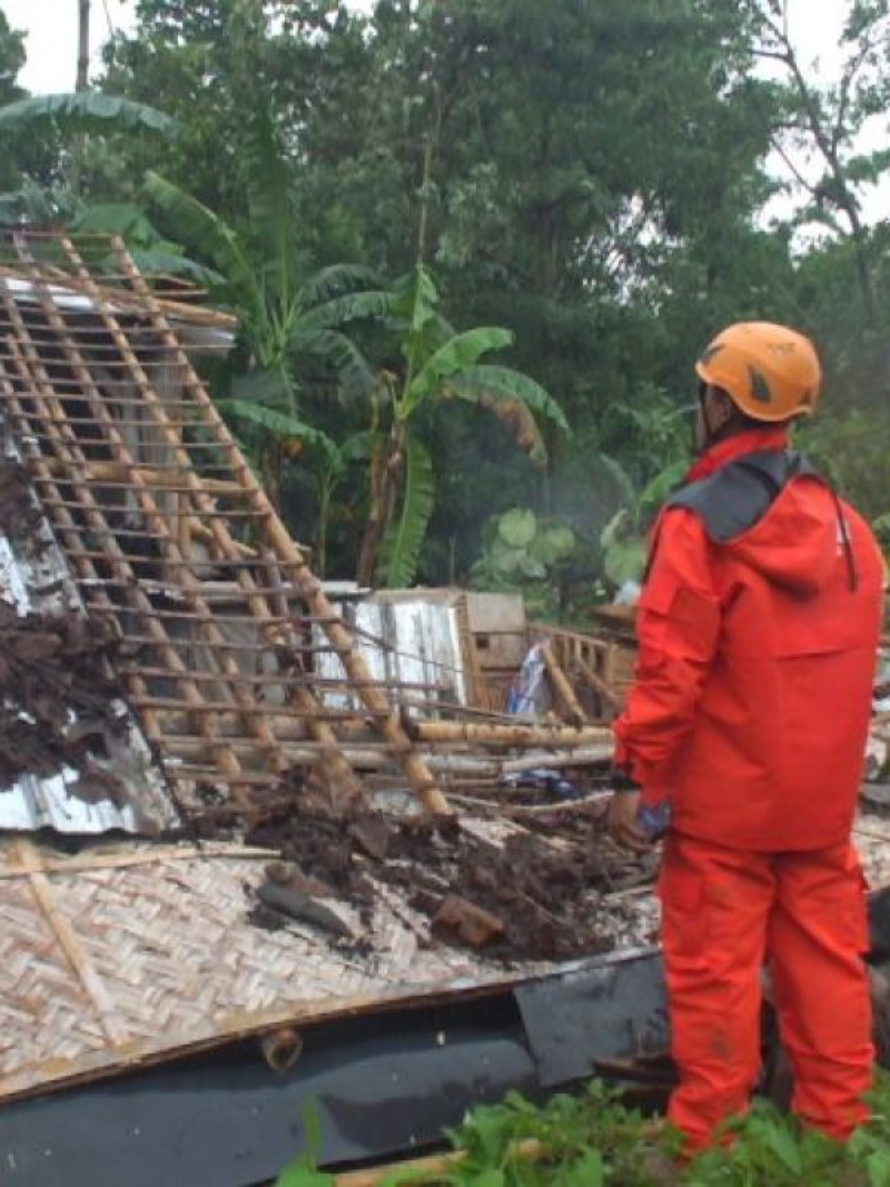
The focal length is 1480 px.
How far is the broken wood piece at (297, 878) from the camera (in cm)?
392.6
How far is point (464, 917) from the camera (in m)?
3.81
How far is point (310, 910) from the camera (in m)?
3.78
